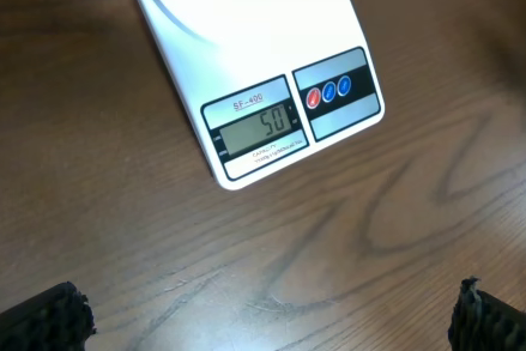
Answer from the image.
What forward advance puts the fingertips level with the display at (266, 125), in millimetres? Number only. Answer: 191
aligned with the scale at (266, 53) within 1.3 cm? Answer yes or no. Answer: no
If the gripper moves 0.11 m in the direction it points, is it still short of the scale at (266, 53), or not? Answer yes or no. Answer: yes
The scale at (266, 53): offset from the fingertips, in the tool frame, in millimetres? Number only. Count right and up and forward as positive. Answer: -5, 28, 210
